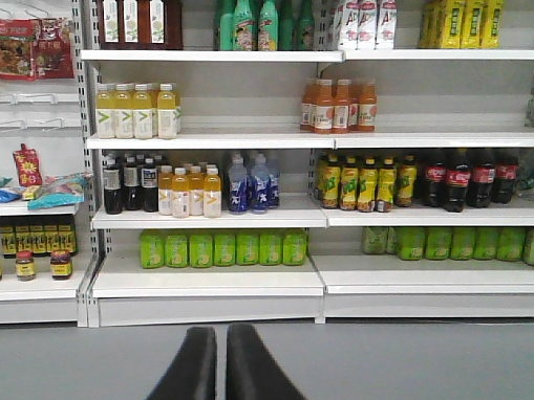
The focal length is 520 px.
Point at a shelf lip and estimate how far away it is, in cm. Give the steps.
Pixel: (198, 57)
Endpoints: (81, 56), (343, 56)
Span in pixels = 343 − 81 = 262 px
True span ≈ 87.4 cm
Depth = focal length × true span / span in pixels = 520 × 87.4 / 262 = 173.5 cm
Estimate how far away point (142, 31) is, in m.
1.75
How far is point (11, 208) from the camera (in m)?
1.88
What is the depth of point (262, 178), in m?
1.96
